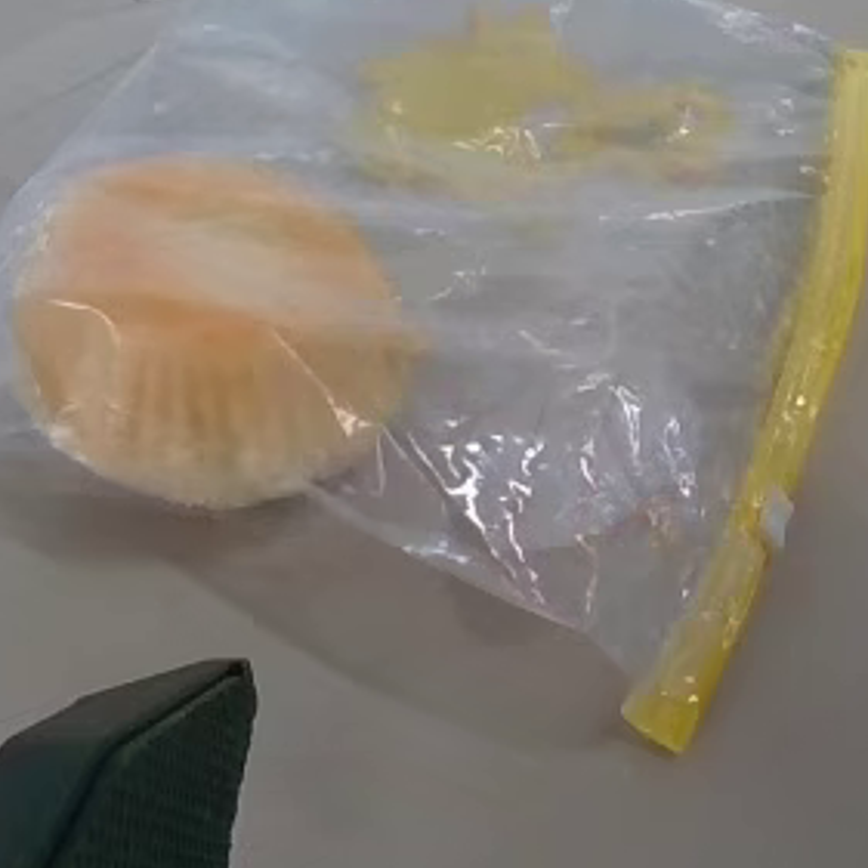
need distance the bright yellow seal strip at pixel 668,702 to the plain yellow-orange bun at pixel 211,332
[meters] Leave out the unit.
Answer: 0.086
